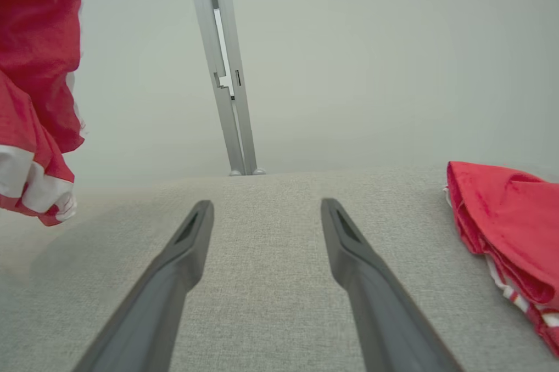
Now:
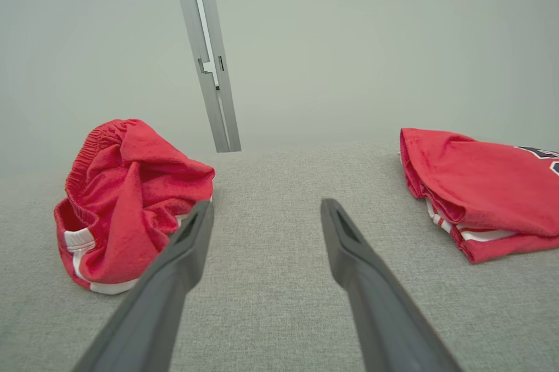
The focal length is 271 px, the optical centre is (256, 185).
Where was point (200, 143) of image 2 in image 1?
[214, 160]
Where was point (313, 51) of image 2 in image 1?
[338, 66]
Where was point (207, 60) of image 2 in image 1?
[223, 74]
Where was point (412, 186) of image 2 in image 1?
[467, 237]
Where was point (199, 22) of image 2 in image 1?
[215, 35]
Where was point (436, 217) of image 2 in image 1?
[508, 289]
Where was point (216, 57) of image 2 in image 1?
[233, 71]
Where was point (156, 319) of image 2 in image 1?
on the gripper
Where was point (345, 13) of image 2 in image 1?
[373, 25]
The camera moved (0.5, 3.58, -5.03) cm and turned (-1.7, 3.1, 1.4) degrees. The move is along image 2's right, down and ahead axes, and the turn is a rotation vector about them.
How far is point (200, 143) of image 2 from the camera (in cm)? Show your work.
Match in image 1: (214, 160)
Lens distortion: small
Without the rotation = (214, 160) rotated by (1.7, -3.1, -1.4) degrees = (198, 153)
Parallax in y = 153 - 143 = 10 px
Pixels from centre = 153 - 185 = -32 px
Depth = (focal length * move down - pixels from centre * move ahead) / parallax = (271 * 3.58 - (-32) * (-5.03)) / 10 = (970.18 - 160.96) / 10 = 809.22 / 10 = 80.9 cm
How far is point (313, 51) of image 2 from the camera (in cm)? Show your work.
Match in image 1: (338, 66)
Lens distortion: small
Without the rotation = (338, 66) rotated by (1.7, -3.1, -1.4) degrees = (320, 56)
Parallax in x = 320 - 313 = 7 px, too small to triangulate
Depth by eye ≈ 66.1 cm
